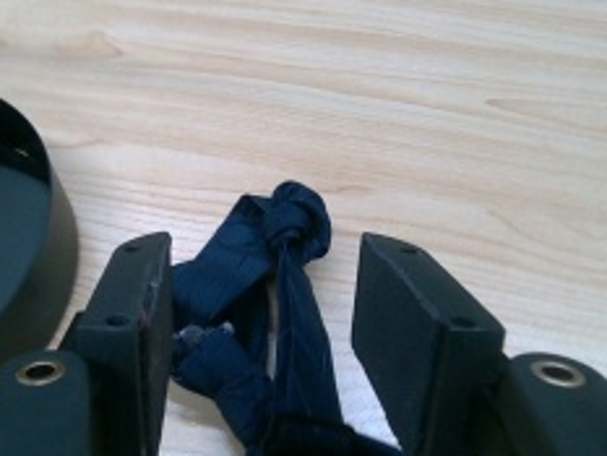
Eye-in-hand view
- Is the camera closer to the point at (x=358, y=113) than to the point at (x=194, y=27)?
- yes
- In this image, is the point at (x=384, y=76) over 200 millimetres away from the camera?
- yes
- Need to know if the point at (x=558, y=386) is further from the camera than the point at (x=485, y=29).
- no
- How far away does the point at (x=504, y=175) sit from the point where this was shot?
- 228 millimetres
- How far back from the lens is the point at (x=139, y=37)?
- 285 millimetres
- Let me check the distance from the point at (x=485, y=29) to the point at (x=384, y=76).
- 60 millimetres
